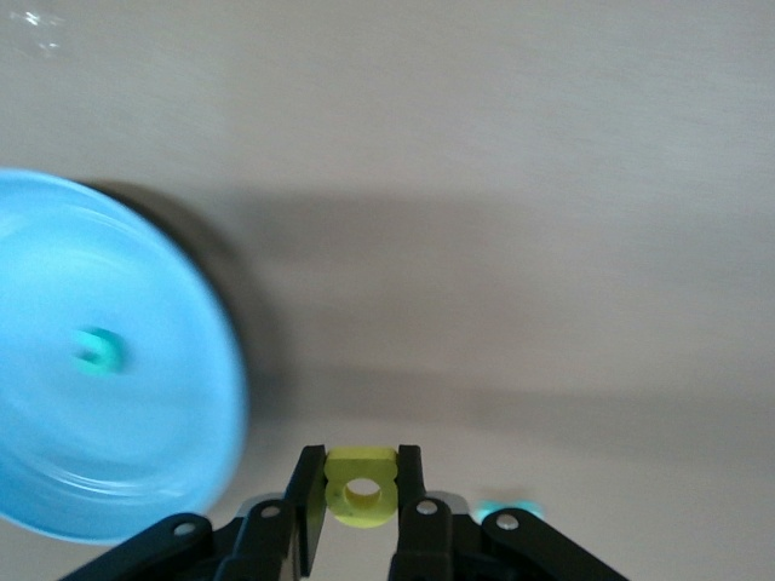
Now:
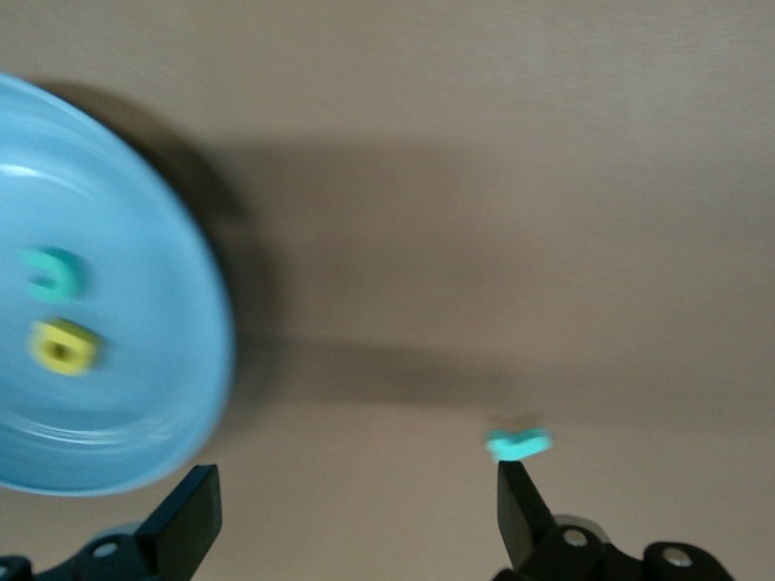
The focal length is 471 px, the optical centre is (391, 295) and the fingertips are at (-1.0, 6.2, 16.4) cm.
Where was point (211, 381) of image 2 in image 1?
[223, 440]
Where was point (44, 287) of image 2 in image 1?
[89, 362]
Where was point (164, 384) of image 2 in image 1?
[184, 442]
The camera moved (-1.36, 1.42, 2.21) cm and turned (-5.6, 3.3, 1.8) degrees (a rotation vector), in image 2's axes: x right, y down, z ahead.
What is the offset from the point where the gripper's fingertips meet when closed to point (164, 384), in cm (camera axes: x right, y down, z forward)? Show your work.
Match in image 1: (184, 442)
Lens distortion: small, but there's too little parallax to triangulate reliably
Depth by eye ~ 23.1 cm
Right of the camera = (x - centre x) * depth / focal length = (164 - 391) * 23.1 / 471 = -11.1 cm
Down from the camera = (y - centre y) * depth / focal length = (384 - 295) * 23.1 / 471 = 4.4 cm
Offset = (right, down, depth) - fingertips = (-11.1, 4.4, 23.1) - (-1.0, 6.2, 16.4) = (-10.1, -1.8, 6.7) cm
Would closing now pinch that exact spot? no
